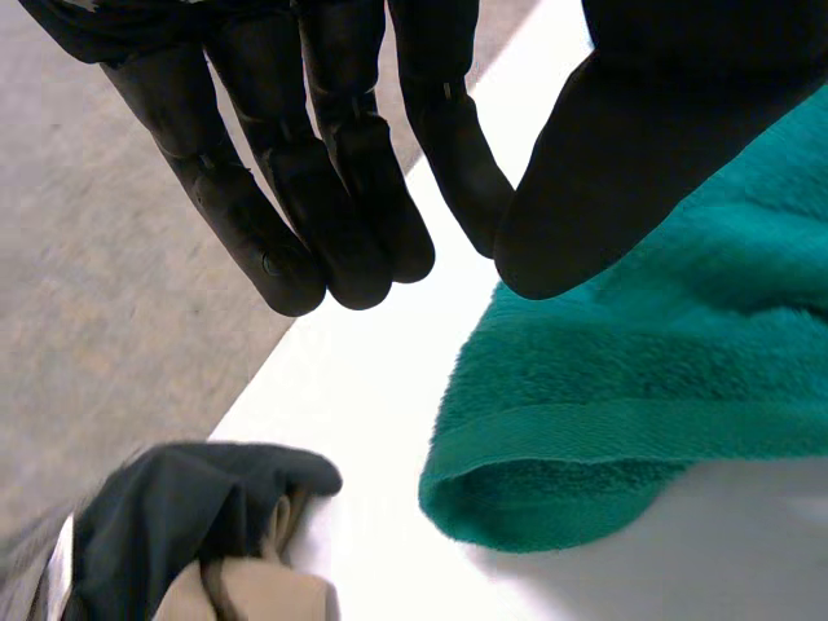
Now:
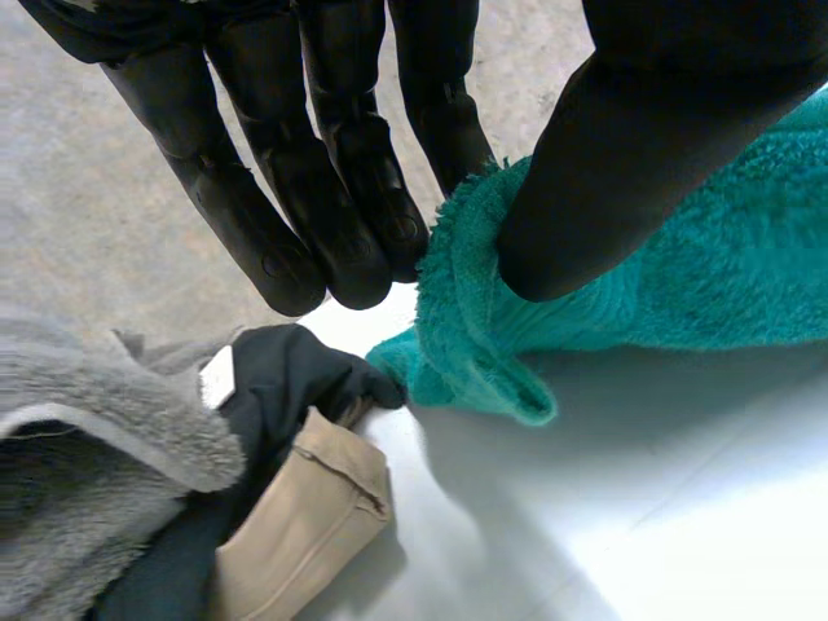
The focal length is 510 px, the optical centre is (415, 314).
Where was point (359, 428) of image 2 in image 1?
[299, 537]
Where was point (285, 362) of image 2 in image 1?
[134, 521]
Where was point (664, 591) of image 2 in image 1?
out of view
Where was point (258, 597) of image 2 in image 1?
out of view
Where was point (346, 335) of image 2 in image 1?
[281, 404]
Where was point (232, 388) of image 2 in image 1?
[68, 588]
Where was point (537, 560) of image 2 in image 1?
out of view
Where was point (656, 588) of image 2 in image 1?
out of view
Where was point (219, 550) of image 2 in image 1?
out of view
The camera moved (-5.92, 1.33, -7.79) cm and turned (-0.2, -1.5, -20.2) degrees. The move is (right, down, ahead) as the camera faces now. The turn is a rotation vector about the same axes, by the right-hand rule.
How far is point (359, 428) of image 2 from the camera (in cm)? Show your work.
In image 1: (299, 537)
Lens distortion: small
Without the rotation = (299, 537) rotated by (0.2, 1.5, 20.2) degrees = (244, 482)
Disparity in x = 244 - 359 = -115 px
Pixels from centre = 244 - 415 = -171 px
Depth = (focal length * move right - pixels from centre * move ahead) / disparity = (510 * (-5.92) - (-171) * (-7.79)) / (-115) = (-3019.2 - 1332.09) / (-115) = -4351.29 / (-115) = 37.8 cm
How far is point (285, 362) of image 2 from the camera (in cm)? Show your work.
In image 1: (134, 521)
Lens distortion: small
Without the rotation = (134, 521) rotated by (0.2, 1.5, 20.2) degrees = (99, 410)
Disparity in x = 99 - 285 = -186 px
Pixels from centre = 99 - 415 = -316 px
Depth = (focal length * move right - pixels from centre * move ahead) / disparity = (510 * (-5.92) - (-316) * (-7.79)) / (-186) = (-3019.2 - 2461.64) / (-186) = -5480.84 / (-186) = 29.5 cm
